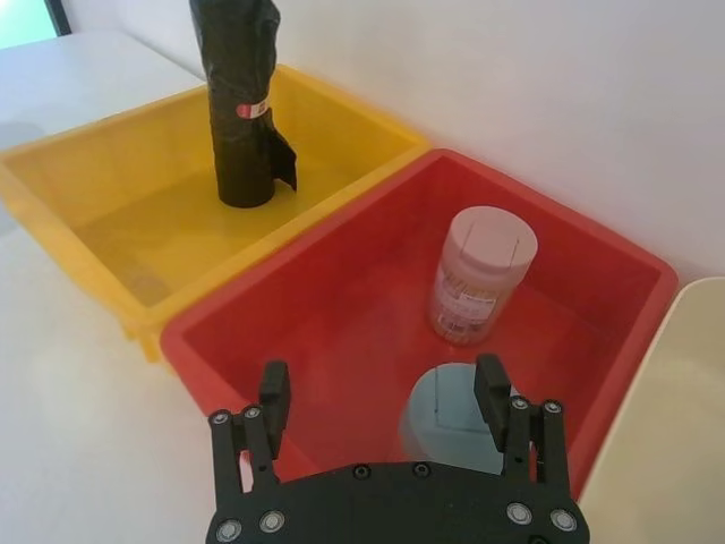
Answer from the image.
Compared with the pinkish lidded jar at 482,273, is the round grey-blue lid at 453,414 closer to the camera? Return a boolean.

True

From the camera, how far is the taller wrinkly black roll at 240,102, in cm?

29.4 centimeters

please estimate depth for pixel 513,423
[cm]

14.4 centimeters

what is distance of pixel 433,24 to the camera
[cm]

31.2 centimeters

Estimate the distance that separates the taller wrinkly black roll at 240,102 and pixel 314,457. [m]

0.226 meters

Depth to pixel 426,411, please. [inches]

6.8 inches

